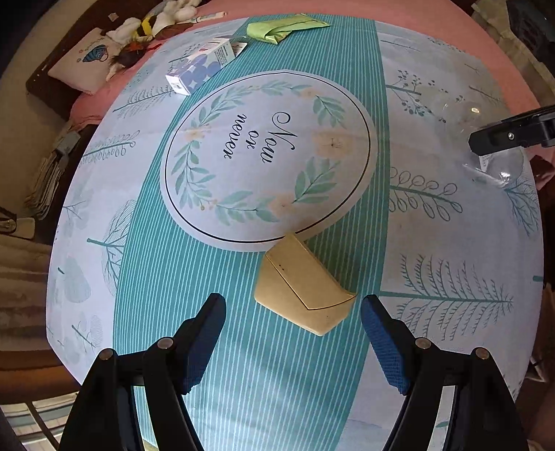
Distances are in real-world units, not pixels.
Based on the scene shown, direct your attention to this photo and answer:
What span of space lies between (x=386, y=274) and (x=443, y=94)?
25.0 cm

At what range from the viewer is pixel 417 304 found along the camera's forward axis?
0.150 metres

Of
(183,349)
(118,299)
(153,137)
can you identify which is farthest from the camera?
(153,137)

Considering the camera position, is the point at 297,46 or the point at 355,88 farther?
the point at 297,46

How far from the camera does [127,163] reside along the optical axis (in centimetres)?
25.6

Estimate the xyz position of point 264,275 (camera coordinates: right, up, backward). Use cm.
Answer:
(-0.9, -3.5, -15.5)

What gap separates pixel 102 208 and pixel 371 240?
333 millimetres

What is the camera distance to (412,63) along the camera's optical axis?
21.8 cm

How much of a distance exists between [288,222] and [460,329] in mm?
185

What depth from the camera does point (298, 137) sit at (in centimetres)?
20.8

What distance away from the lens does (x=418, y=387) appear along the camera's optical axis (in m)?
0.049

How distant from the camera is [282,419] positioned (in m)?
0.144

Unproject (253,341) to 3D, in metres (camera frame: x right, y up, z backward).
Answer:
(-0.021, -0.095, -0.168)

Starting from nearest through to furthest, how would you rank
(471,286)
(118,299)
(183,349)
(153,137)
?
(183,349) < (471,286) < (118,299) < (153,137)

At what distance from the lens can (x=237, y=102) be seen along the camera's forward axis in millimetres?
238

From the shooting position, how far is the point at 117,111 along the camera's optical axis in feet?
1.031

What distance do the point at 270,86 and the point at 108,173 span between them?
0.856 ft

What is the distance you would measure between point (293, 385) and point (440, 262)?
16.3cm

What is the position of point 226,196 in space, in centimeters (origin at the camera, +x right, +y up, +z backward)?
(-4.8, 2.7, -20.6)

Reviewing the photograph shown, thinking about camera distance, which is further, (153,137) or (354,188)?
(153,137)

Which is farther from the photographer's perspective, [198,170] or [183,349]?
[198,170]

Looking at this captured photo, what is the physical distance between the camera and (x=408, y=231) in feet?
0.546

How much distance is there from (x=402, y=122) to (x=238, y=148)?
0.572 ft
